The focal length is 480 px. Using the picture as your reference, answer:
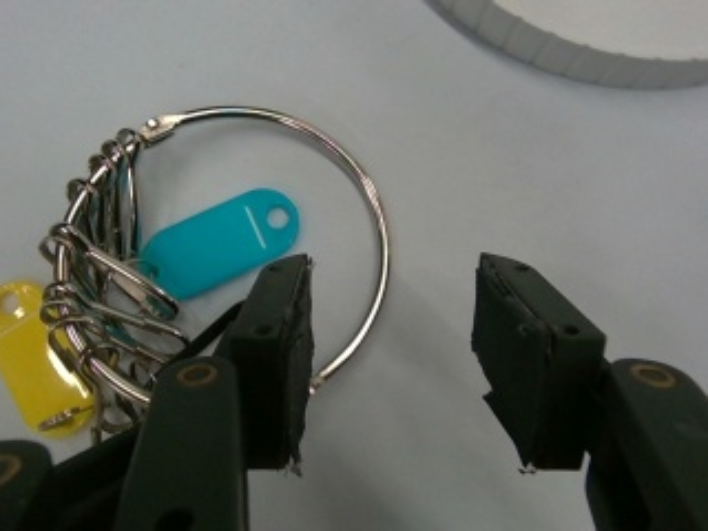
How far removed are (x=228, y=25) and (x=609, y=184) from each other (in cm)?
12.8

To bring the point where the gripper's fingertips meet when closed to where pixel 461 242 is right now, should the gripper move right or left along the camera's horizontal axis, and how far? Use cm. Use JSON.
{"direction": "right", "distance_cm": 2.3}

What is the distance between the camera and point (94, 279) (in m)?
0.13

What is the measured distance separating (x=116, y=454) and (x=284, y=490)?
84mm

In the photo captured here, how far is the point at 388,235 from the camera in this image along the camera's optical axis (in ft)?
0.47

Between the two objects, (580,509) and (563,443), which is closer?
(563,443)

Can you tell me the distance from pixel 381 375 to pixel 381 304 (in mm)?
20

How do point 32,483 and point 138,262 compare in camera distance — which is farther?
point 138,262

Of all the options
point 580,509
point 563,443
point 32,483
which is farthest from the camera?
point 580,509

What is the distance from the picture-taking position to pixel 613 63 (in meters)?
0.14

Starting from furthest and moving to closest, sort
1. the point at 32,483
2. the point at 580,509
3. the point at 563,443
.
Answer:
the point at 580,509 → the point at 563,443 → the point at 32,483

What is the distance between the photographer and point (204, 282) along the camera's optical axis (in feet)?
0.45

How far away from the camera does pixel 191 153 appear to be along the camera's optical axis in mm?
146

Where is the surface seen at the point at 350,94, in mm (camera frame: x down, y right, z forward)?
(-53, -1, 149)

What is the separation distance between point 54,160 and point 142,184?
0.095 feet

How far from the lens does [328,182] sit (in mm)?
145

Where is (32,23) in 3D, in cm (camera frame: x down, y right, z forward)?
(-7.7, -10.3, 15.2)

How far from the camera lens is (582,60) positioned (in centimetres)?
14.1

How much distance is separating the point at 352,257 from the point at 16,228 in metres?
0.10

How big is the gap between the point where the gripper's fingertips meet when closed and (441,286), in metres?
0.03

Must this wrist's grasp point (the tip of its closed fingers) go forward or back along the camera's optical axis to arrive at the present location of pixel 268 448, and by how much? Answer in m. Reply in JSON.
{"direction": "back", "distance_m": 0.039}

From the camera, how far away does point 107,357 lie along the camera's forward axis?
0.12m

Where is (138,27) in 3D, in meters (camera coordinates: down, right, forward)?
(-0.076, -0.069, 0.152)

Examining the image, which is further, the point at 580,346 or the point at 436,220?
the point at 436,220

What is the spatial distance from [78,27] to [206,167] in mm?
63

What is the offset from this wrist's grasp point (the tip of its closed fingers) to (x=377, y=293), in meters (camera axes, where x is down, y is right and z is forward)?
(0.002, -0.002, 0.026)

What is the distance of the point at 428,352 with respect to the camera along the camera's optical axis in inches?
5.49
